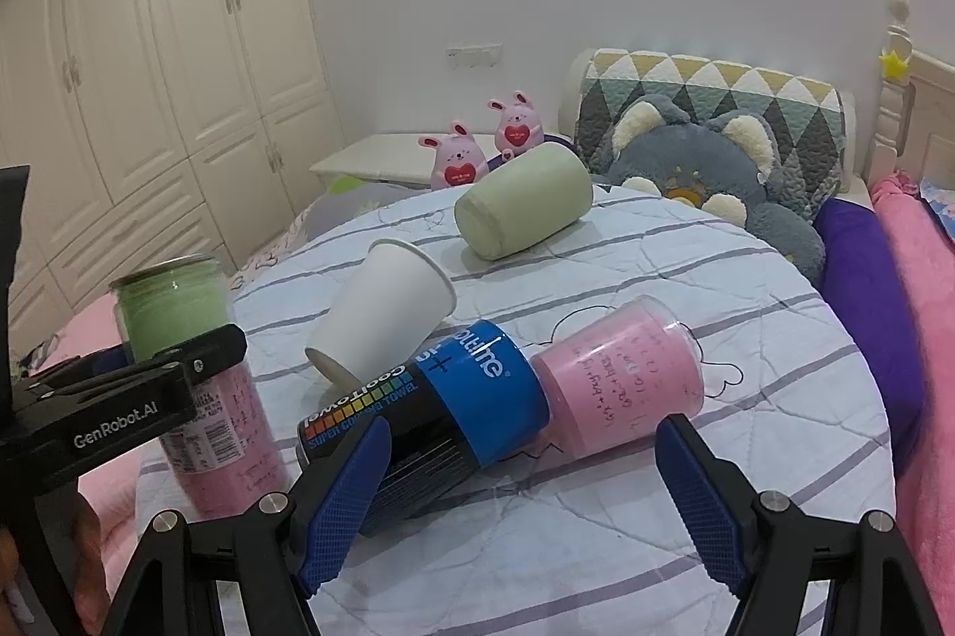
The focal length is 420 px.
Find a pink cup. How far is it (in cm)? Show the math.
Location: (612, 380)
Opposite edges: (549, 406), (695, 344)
Span in the image = √((695 − 549)² + (406 − 344)²) = 159 px
True span ≈ 7.2 cm
Distance from the camera = focal length × true span ÷ span in the image = 420 × 7.2 ÷ 159 = 19.0 cm
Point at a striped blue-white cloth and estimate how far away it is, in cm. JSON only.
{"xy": [552, 590], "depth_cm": 15.0}
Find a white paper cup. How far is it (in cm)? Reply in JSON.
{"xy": [395, 298], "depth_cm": 23.9}
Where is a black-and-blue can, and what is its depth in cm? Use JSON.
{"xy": [466, 401], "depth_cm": 17.3}
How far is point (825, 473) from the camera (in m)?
0.16
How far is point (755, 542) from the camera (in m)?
0.07
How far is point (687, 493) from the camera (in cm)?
9.2
